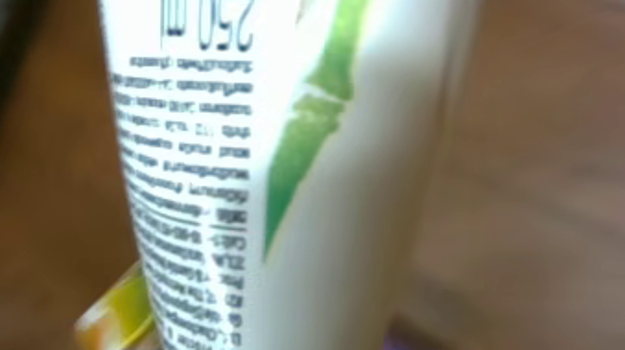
Operator: depth from camera for the surface at [78, 80]
(a) 0.264 metres
(b) 0.478 metres
(c) 0.866 metres
Robot: (b)
Operator: how far is the surface at [574, 290] from the surface at [196, 269] in real life
(a) 0.462 metres
(b) 0.222 metres
(c) 0.321 metres
(d) 0.154 metres
Robot: (c)
Operator: What's the additional depth of the surface at [4, 128] compared with the surface at [568, 39]?
(a) 0.066 metres
(b) 0.137 metres
(c) 0.095 metres
(d) 0.199 metres
Robot: (b)
